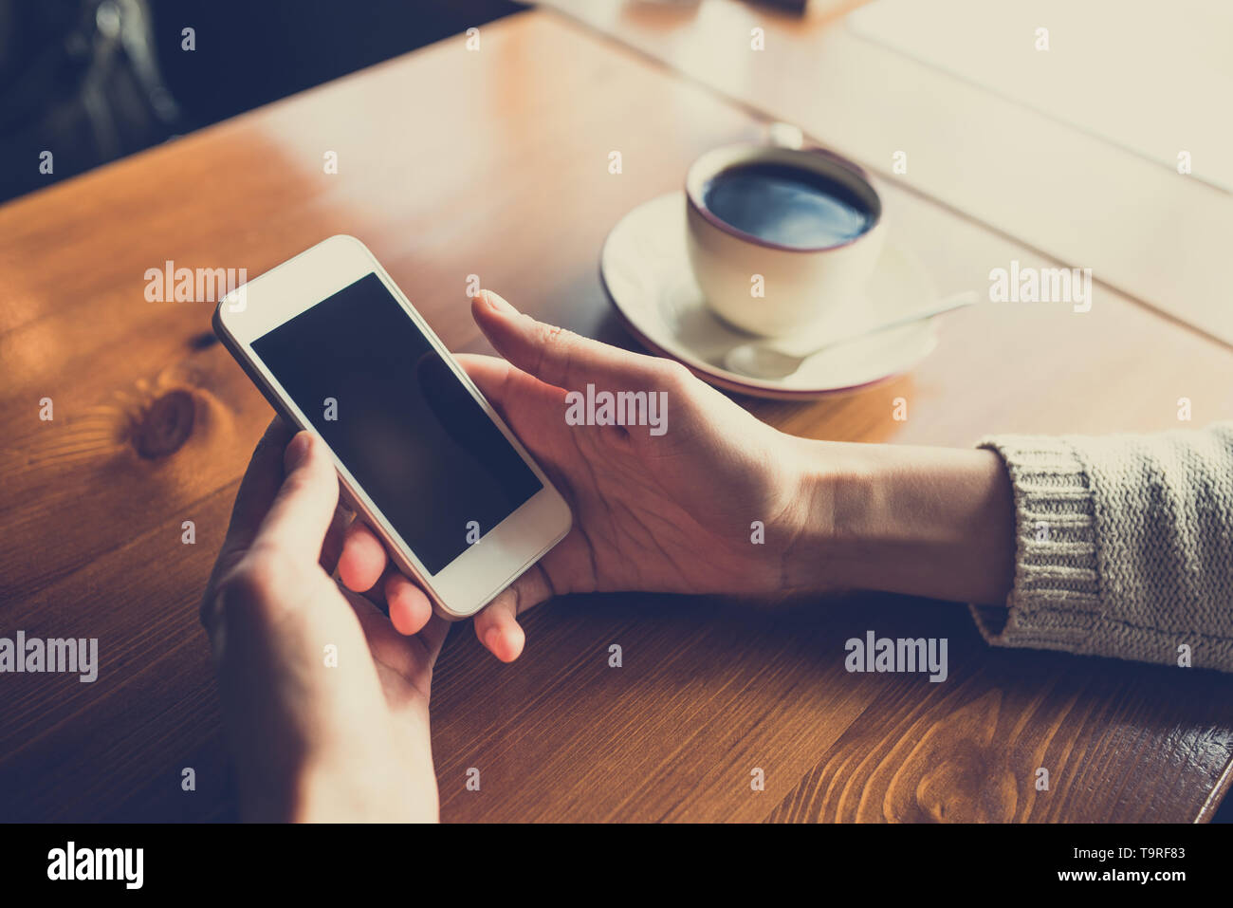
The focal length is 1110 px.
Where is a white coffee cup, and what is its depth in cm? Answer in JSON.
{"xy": [777, 263], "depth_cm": 40.9}
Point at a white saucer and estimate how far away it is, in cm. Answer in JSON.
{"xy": [708, 337], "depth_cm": 45.3}
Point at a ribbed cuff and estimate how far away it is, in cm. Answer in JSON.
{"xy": [1047, 549], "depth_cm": 38.0}
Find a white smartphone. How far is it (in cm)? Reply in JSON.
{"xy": [395, 421], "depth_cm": 38.1}
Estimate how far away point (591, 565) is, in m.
0.391
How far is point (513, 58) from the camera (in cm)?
61.9
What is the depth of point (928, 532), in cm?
39.9
